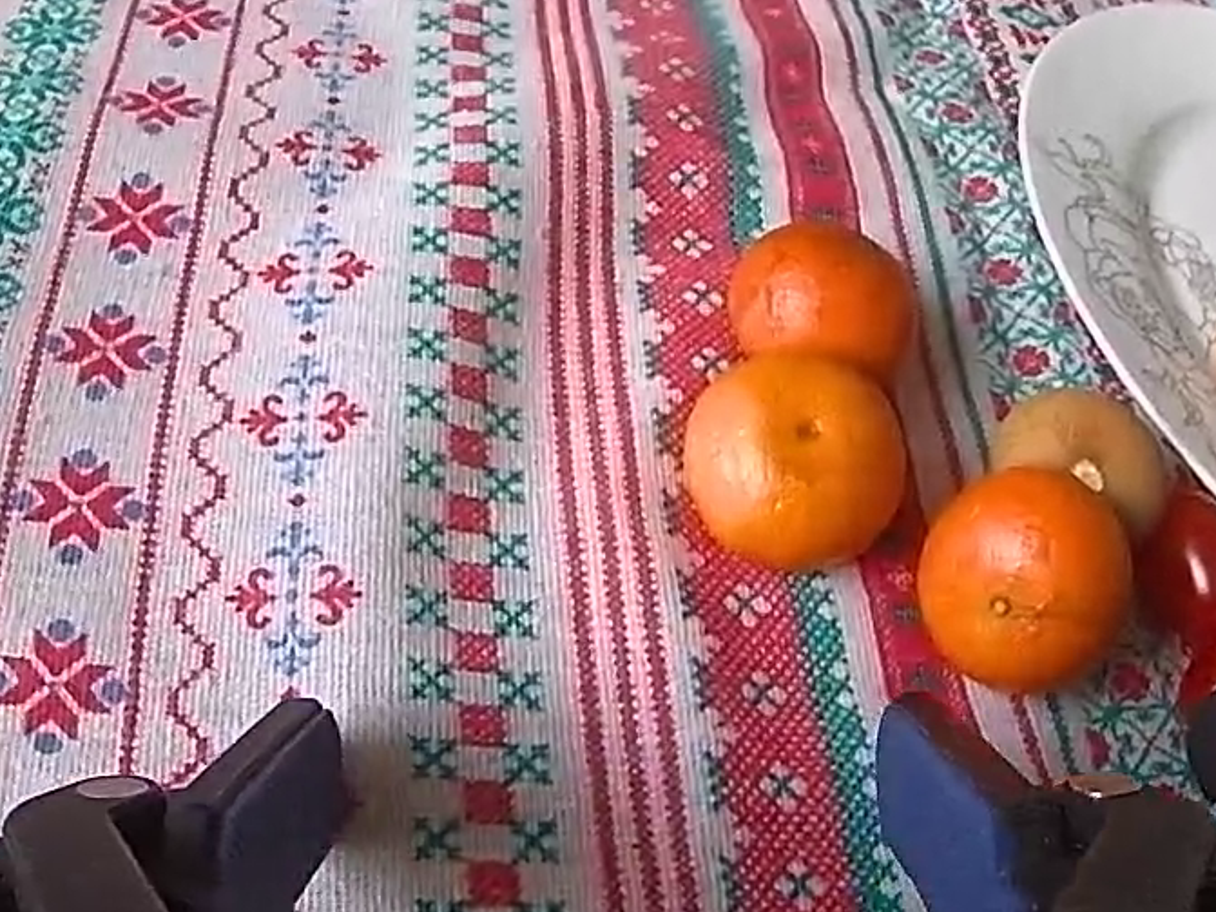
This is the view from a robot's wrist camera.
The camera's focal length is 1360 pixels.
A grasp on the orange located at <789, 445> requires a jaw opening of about 3.2 cm.
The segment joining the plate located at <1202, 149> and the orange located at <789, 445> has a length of 17.1 cm.
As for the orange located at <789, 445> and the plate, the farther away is the plate.
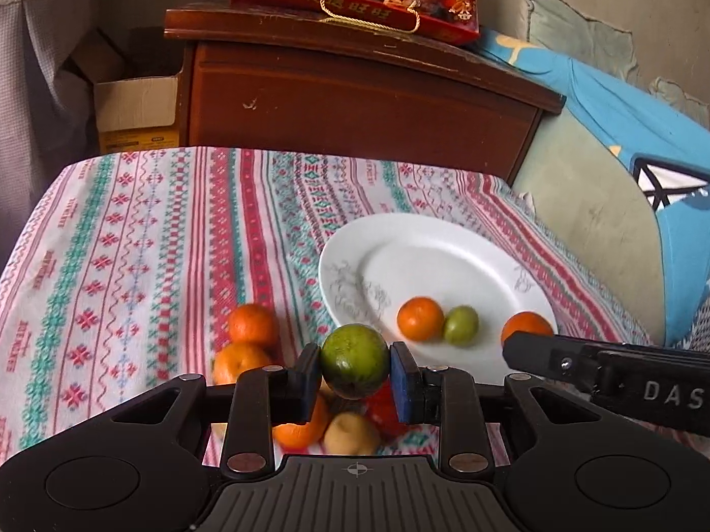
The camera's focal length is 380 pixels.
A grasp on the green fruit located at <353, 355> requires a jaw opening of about 2.8 cm.
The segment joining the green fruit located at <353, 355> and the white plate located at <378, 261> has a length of 18.0 cm.
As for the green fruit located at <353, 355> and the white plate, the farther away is the white plate.
